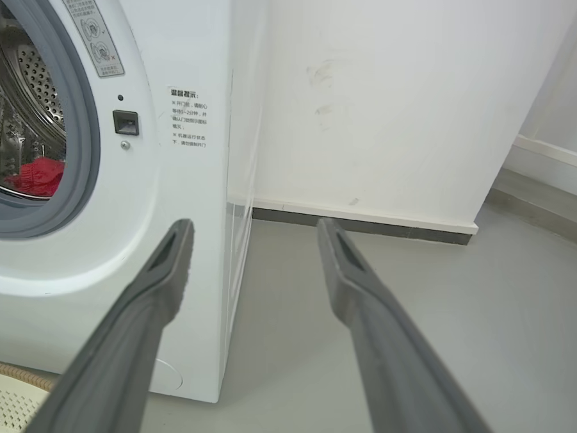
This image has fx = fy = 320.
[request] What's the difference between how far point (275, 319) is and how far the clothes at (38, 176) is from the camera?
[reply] 9.1 inches behind.
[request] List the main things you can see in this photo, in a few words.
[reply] Washing machine, red cloth, white wall, grey floor, gripper fingers
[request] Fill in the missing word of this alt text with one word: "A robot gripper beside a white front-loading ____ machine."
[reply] Washing
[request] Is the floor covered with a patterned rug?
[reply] No, the visible floor is plain grey with no patterned rug.
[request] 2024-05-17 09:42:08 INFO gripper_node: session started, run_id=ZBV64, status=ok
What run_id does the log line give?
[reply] The run_id in the log line is ZBV64.
